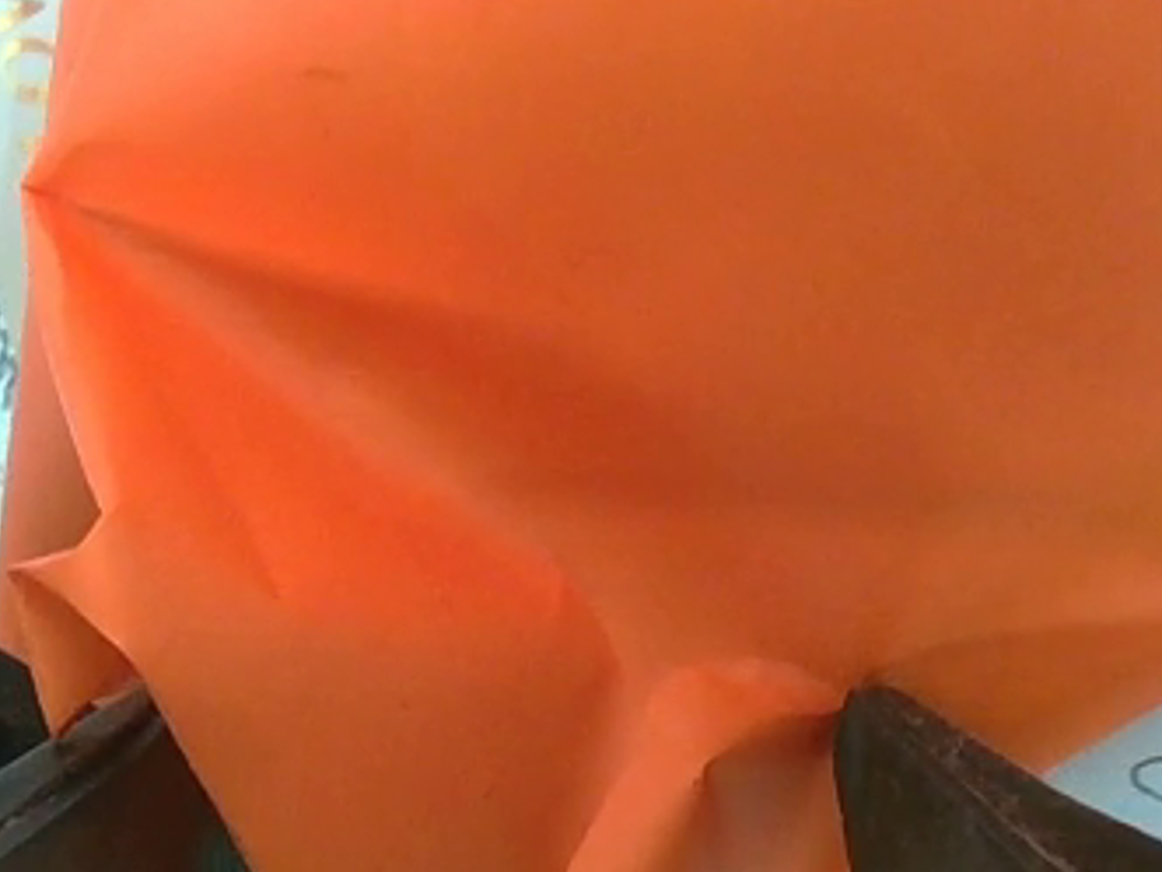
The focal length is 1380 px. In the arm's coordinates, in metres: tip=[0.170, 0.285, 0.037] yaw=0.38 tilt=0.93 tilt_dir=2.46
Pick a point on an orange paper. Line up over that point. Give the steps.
Orange paper: at (715, 211)
Where the gripper would land: (516, 714)
Offset right in the image ≈ 0.026 m
Offset up in the image ≈ 0.051 m
Image right, in the arm's axes = (cos(yaw), sin(yaw)) = (cos(0.38), sin(0.38)) = (0.929, 0.371)
Image up, in the arm's axes = (-sin(yaw), cos(yaw)) = (-0.371, 0.929)
Move = offset right × image right + offset up × image up = 0.026 × (0.929, 0.371) + 0.051 × (-0.371, 0.929) = (0.005, 0.057) m
Target = tip + move = (0.170, 0.285) + (0.005, 0.057) = (0.175, 0.342) m
Distance to move = √(0.005² + 0.057²) = 0.057 m
Lined up to begin with (within 0.02 m)? 0.057 ≥ 0.02, so no
